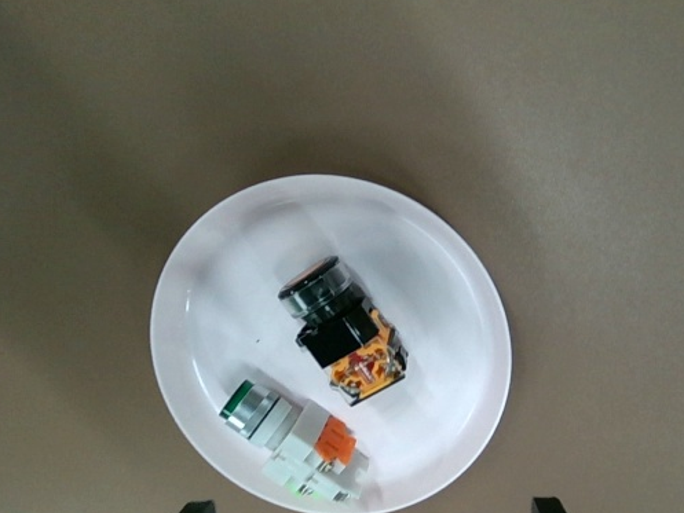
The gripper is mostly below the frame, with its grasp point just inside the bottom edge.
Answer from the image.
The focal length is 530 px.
Is the switch at [343, 333] beyond where the jaws end up after a 3.9 centimetres advance along their pointing direction? Answer yes or no. -> yes
How far to the side of the end effector does the switch at [343, 333] lie? No need to be exact. Don't use digits. -> two centimetres to the left
In the wrist cam view, is the switch at [343, 333] up or down from where the gripper points, and by how much? No need to be exact. Don't use digits. -> four centimetres up
